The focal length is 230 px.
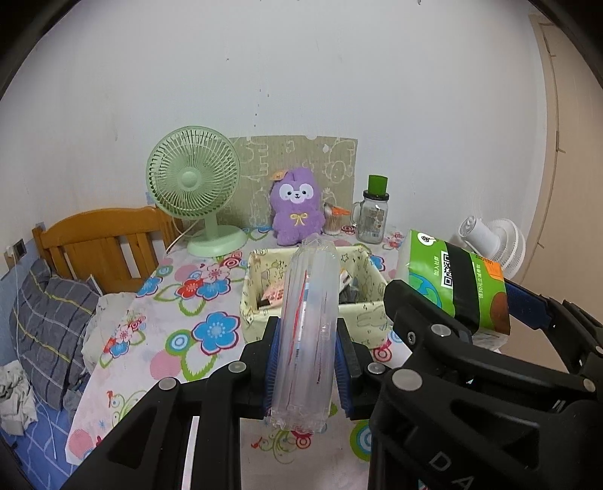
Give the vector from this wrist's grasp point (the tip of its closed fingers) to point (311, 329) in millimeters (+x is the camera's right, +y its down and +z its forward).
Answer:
(4, -6, -31)

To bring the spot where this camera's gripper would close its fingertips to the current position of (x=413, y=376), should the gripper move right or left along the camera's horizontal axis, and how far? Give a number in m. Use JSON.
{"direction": "right", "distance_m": 0.028}

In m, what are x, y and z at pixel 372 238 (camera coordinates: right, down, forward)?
(0.189, -0.068, 0.621)

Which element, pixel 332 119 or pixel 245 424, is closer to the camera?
pixel 245 424

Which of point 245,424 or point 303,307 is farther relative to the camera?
point 245,424

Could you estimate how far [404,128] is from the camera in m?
0.594

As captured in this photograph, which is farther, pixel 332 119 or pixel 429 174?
pixel 429 174

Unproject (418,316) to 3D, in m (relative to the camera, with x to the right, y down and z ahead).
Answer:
(0.044, 0.020, 0.079)

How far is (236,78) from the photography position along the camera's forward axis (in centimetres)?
47.8

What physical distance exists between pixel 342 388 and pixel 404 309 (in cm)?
3.9

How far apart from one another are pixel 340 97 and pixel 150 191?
0.561m

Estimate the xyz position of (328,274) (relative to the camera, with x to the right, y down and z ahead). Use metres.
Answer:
(0.013, 0.006, 0.122)

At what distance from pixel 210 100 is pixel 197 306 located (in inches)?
22.00

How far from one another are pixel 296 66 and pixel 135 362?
777 mm

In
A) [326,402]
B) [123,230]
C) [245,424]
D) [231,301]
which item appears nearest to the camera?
[326,402]

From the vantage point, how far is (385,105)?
0.554 m

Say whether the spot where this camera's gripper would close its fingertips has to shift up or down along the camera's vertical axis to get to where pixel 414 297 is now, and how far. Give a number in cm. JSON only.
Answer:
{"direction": "up", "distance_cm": 2.1}

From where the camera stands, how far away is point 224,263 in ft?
1.739

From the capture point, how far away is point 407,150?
63.3 cm

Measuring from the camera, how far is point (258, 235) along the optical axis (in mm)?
665

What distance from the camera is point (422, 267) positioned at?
0.346 ft

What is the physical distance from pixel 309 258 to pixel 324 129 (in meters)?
0.602

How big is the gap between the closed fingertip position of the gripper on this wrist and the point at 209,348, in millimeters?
256

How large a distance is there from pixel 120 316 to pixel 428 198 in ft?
3.365

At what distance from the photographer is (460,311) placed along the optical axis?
0.092 metres

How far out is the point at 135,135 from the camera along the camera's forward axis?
505 millimetres

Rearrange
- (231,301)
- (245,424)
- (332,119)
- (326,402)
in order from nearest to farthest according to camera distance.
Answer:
(326,402), (245,424), (231,301), (332,119)
